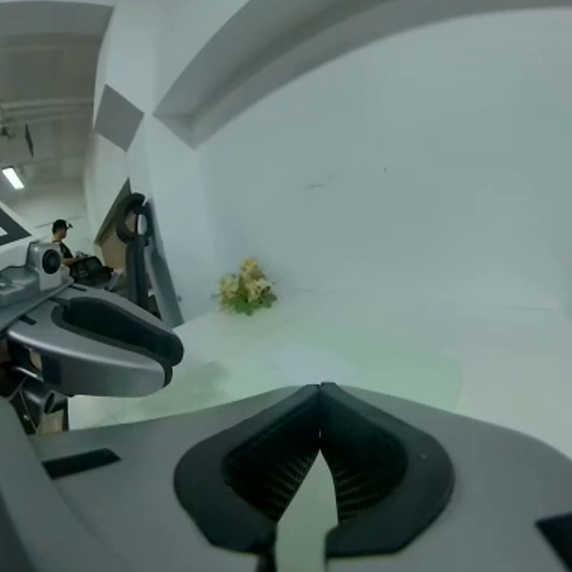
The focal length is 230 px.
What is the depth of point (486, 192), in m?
0.340
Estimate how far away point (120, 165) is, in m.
1.169
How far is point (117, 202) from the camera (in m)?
1.508
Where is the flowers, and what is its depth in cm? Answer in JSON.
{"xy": [244, 286], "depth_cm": 57.9}
